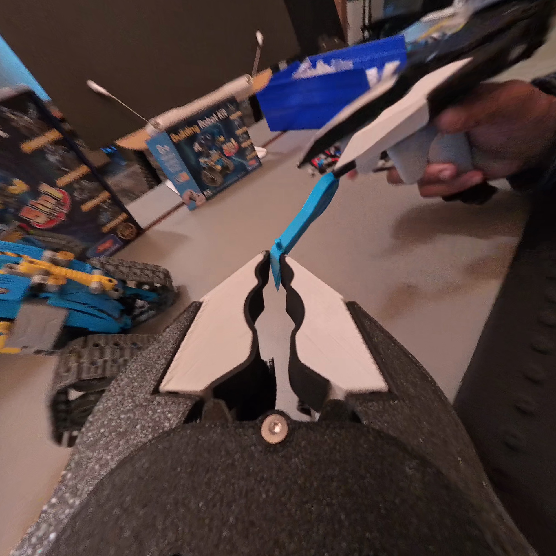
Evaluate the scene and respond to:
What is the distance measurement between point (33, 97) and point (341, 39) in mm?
1679

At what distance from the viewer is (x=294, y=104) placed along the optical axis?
0.541 m

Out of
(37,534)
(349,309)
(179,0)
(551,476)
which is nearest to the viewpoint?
(37,534)

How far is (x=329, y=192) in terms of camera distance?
0.547ft

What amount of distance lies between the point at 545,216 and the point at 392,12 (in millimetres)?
6012

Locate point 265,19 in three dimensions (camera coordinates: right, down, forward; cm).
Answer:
(-2.4, -47.6, 43.0)

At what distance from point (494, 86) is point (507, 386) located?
197 millimetres

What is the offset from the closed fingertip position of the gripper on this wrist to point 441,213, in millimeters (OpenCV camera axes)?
(192, -61, 121)

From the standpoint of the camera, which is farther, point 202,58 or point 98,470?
point 202,58

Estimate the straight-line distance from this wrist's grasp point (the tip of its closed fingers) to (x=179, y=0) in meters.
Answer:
0.500

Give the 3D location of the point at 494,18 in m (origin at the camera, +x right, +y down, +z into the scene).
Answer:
(0.145, -0.174, 0.156)

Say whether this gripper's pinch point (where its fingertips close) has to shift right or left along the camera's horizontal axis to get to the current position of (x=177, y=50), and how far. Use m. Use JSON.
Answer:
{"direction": "left", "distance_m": 0.163}

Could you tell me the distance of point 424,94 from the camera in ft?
0.472

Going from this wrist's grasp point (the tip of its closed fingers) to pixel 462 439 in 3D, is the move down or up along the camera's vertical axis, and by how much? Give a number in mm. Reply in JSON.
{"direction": "down", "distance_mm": 52}

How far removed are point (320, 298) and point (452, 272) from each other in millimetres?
194

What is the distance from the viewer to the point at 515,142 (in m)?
0.183

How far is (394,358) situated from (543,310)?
0.172 metres

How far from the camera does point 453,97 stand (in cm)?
14.5

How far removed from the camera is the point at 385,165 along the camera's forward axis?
37.1 centimetres

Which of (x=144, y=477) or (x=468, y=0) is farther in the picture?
(x=468, y=0)

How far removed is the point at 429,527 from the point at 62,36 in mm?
567

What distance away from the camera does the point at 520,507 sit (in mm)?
110

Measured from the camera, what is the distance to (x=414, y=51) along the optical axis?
74.6cm

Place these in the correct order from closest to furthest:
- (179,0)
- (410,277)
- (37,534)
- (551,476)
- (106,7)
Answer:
(37,534) → (551,476) → (410,277) → (106,7) → (179,0)

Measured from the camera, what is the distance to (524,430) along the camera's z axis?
0.126 metres

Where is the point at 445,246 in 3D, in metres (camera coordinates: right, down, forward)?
(0.174, -0.033, 0.242)
